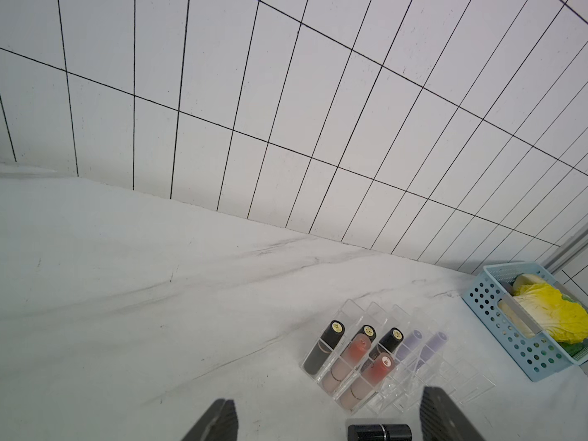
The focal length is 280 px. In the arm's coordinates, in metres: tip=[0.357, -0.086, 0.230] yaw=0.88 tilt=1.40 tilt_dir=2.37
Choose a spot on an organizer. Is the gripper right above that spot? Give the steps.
Organizer: pixel (461, 382)
Spot straight below the gripper: below the image
Offset right in the image ≈ 0.341 m
Offset up in the image ≈ 0.182 m
Image right, in the arm's axes = (cos(yaw), sin(yaw)) = (cos(0.88), sin(0.88)) = (0.637, 0.771)
Image up, in the arm's axes = (-sin(yaw), cos(yaw)) = (-0.771, 0.637)
Move = offset right × image right + offset up × image up = 0.341 × (0.637, 0.771) + 0.182 × (-0.771, 0.637) = (0.077, 0.379) m
Target = tip + move = (0.357, -0.086) + (0.077, 0.379) = (0.434, 0.293) m
Length of the move = √(0.077² + 0.379²) = 0.387 m
Lined up (within 0.02 m)? 0.387 ≥ 0.02, so no
